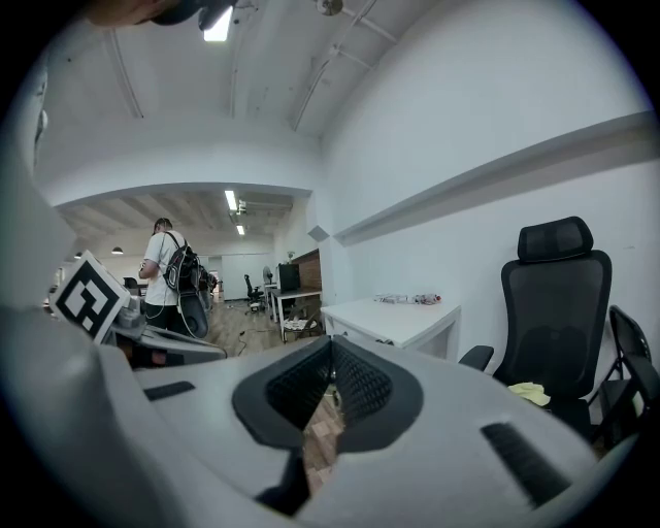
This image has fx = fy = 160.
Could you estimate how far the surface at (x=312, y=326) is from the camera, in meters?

Depth: 1.795 m.

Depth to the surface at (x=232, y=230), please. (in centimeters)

Roughly 588.0 cm from the viewpoint.

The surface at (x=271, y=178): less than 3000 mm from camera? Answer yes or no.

Yes

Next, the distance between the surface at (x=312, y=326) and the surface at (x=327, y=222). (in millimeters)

It comes to 1310 mm.

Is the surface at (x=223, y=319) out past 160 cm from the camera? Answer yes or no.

Yes

